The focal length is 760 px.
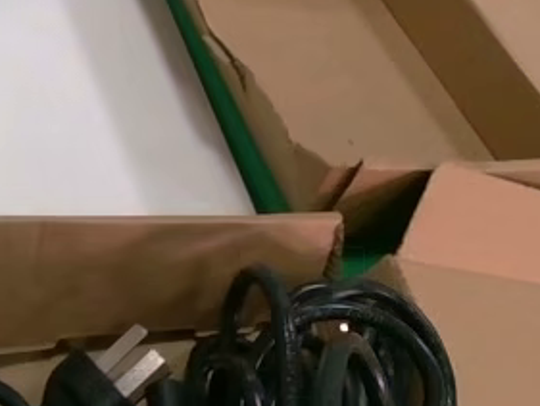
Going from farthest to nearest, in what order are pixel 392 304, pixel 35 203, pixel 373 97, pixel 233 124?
1. pixel 373 97
2. pixel 233 124
3. pixel 35 203
4. pixel 392 304

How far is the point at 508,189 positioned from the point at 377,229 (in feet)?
0.216

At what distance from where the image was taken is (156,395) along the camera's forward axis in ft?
0.804

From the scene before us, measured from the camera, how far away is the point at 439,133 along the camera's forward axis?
480 mm

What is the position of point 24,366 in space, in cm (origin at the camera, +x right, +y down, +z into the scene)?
(-9.2, 6.1, 27.5)

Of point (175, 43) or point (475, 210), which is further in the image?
point (175, 43)

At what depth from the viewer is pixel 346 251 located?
372 millimetres

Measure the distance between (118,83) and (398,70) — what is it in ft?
0.661

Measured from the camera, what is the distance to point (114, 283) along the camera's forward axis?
0.273 meters

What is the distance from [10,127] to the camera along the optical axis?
0.347 metres

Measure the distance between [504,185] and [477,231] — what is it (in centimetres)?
3.1

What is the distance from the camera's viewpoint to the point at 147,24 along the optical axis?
17.18 inches

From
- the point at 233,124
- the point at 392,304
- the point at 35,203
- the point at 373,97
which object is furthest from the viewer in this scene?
the point at 373,97

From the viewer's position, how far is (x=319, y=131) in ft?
1.410

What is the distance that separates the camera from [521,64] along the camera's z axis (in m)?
0.475

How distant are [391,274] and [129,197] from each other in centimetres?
12.4

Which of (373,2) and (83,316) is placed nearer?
(83,316)

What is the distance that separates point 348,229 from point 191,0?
0.491ft

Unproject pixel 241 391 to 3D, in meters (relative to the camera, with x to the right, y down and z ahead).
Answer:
(-0.008, 0.048, 0.192)

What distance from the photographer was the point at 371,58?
50.5cm

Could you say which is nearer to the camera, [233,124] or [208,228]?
[208,228]

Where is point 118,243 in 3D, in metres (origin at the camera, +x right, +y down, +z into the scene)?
(-0.053, 0.014, 0.260)

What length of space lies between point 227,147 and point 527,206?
153mm
